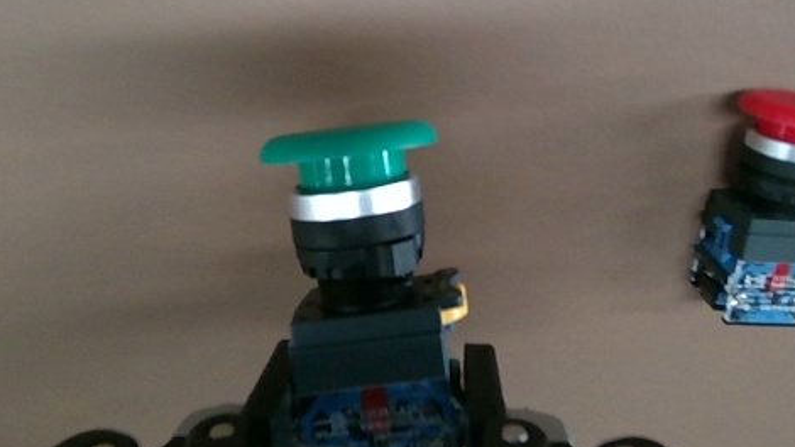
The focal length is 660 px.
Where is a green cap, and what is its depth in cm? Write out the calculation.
Pixel: (362, 158)
Edge pixels: (347, 127), (353, 188)
Span in pixels = √((353 − 347)² + (188 − 127)²) = 61 px
Actual span ≈ 1.3 cm
Depth = focal length × actual span / span in pixels = 660 × 1.3 / 61 = 14.1 cm
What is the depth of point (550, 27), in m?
0.22
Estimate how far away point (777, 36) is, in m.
0.23
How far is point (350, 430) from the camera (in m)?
0.13
